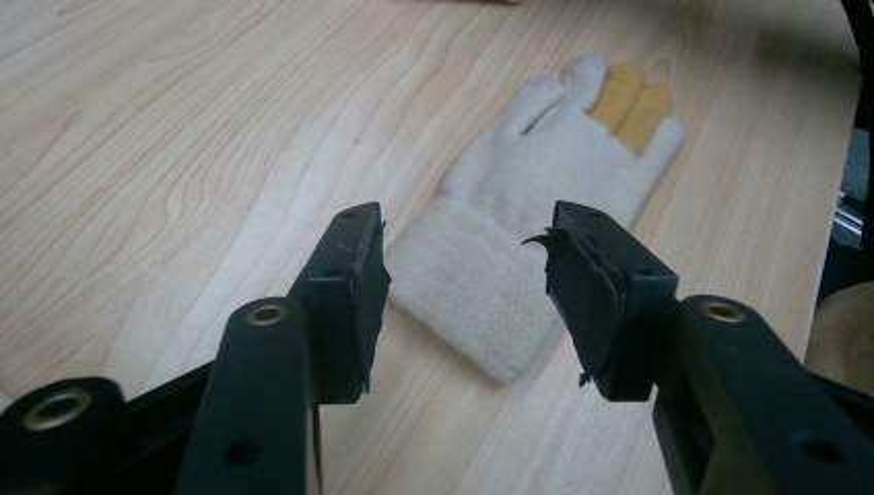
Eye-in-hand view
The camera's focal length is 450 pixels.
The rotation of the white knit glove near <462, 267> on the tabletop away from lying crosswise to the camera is 52 degrees.
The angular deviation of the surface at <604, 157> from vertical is 70 degrees.
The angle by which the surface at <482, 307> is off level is 4 degrees.
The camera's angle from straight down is 28 degrees.
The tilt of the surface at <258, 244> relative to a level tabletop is 0 degrees.
